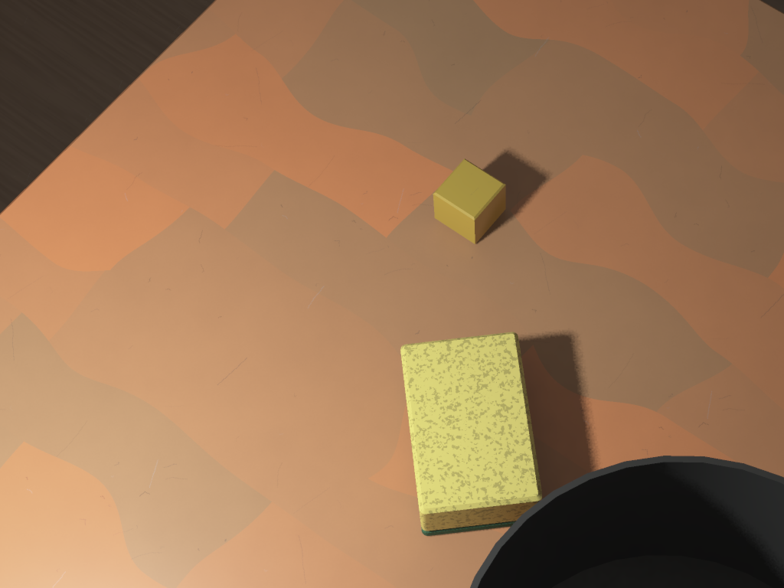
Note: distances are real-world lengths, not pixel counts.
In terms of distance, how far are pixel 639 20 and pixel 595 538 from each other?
33.5 centimetres

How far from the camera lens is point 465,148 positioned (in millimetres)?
1022

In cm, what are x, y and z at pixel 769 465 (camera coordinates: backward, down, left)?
(-92.5, 8.6, -19.0)

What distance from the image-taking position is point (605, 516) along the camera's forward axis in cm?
84.7

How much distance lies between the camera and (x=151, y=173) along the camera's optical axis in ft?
3.367

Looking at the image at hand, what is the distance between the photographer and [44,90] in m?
2.100

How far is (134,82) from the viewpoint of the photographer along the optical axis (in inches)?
41.57

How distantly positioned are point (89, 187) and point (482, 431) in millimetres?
275

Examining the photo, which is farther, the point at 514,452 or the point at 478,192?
the point at 478,192

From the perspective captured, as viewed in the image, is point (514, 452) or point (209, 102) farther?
point (209, 102)

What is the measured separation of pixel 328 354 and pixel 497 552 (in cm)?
21.0

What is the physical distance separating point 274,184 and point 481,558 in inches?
9.69

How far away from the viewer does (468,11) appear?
106.7cm

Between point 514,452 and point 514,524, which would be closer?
point 514,524

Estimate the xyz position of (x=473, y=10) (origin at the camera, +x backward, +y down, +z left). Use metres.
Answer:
(-1.067, -0.165, -0.047)

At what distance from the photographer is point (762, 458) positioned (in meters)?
0.927

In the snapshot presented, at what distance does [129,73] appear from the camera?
2105mm

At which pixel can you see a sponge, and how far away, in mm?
(470, 432), 906 mm
